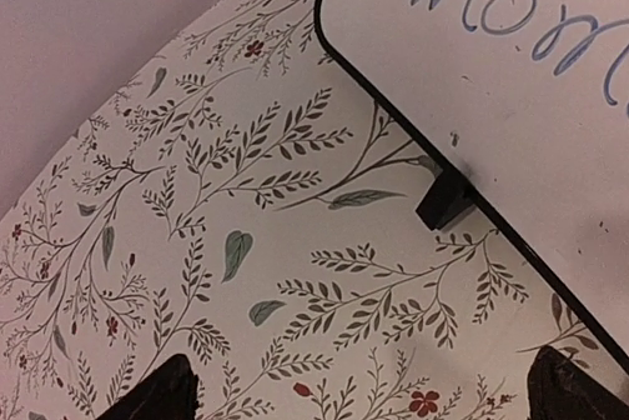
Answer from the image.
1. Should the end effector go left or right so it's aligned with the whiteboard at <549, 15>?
right
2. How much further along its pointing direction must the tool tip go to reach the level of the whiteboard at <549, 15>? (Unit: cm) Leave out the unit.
8.7
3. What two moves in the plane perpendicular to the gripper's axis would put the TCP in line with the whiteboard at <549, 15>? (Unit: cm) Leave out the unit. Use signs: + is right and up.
(7.0, 7.6)
